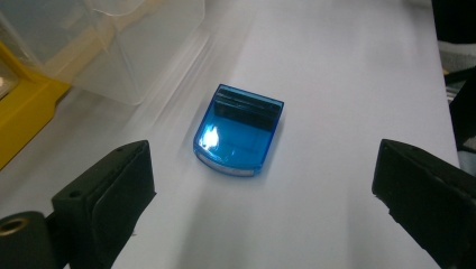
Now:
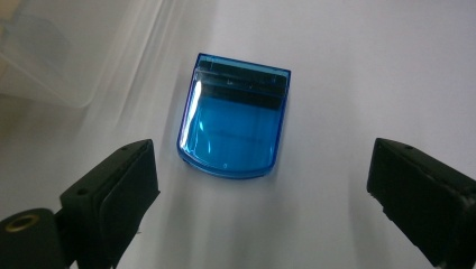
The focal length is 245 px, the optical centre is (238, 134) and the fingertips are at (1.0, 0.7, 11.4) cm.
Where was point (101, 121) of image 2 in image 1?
[141, 123]
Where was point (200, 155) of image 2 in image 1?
[209, 151]
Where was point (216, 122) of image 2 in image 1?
[224, 132]
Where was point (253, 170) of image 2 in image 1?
[248, 165]
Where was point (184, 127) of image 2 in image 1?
[200, 131]
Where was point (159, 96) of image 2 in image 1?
[186, 113]
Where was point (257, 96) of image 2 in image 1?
[257, 117]
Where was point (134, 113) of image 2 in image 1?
[165, 121]
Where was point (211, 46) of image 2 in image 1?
[229, 83]
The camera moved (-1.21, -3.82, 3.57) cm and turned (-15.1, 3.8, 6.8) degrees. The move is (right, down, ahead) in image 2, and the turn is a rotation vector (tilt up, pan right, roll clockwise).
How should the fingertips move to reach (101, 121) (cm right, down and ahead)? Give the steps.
Match in image 1: (141, 123)
Lens distortion: small
Without the rotation = (141, 123) rotated by (15.1, -3.8, -6.8) degrees = (112, 69)
Parallax in y = 69 − 121 = -52 px
Pixels from centre = 69 − 134 = -65 px
Depth = (focal length × move down − pixels from centre × move ahead) ÷ parallax = (245 × (-3.82) − (-65) × 3.57) ÷ (-52) = (-935.9 − (-232.05)) ÷ (-52) = -703.85 ÷ (-52) = 13.5 cm
Right of the camera = (x − centre x) × depth ÷ focal length = (101 − 238) × 13.5 ÷ 245 = -7.5 cm
Down from the camera = (y − centre y) × depth ÷ focal length = (121 − 134) × 13.5 ÷ 245 = -0.7 cm
Offset = (right, down, depth) − fingertips = (-7.5, -0.7, 13.5) − (1.0, 0.7, 11.4) = (-8.5, -1.4, 2.1) cm
If I closed now, would that point be between the fingertips? no
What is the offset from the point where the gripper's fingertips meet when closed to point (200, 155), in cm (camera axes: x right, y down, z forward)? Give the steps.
Match in image 1: (209, 151)
Lens distortion: small
Without the rotation = (209, 151) rotated by (15.1, -3.8, -6.8) degrees = (190, 90)
Parallax in y = 90 − 155 = -65 px
Pixels from centre = 90 − 134 = -44 px
Depth = (focal length × move down − pixels from centre × move ahead) ÷ parallax = (245 × (-3.82) − (-44) × 3.57) ÷ (-65) = (-935.9 − (-157.08)) ÷ (-65) = -778.82 ÷ (-65) = 12.0 cm
Right of the camera = (x − centre x) × depth ÷ focal length = (200 − 238) × 12.0 ÷ 245 = -1.9 cm
Down from the camera = (y − centre y) × depth ÷ focal length = (155 − 134) × 12.0 ÷ 245 = 1.0 cm
Offset = (right, down, depth) − fingertips = (-1.9, 1.0, 12.0) − (1.0, 0.7, 11.4) = (-2.9, 0.3, 0.6) cm
If I closed now, would that point be between the fingertips? maybe
